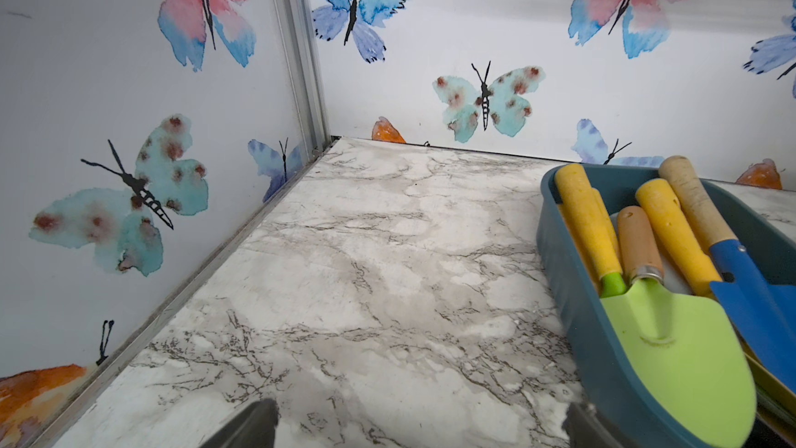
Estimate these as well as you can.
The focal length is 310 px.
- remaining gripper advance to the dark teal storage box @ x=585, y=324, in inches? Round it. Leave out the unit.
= 3
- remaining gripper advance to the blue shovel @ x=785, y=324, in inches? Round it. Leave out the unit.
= 3
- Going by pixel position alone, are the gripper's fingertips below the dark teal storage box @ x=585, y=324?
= yes
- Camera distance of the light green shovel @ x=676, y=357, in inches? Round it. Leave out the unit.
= 7
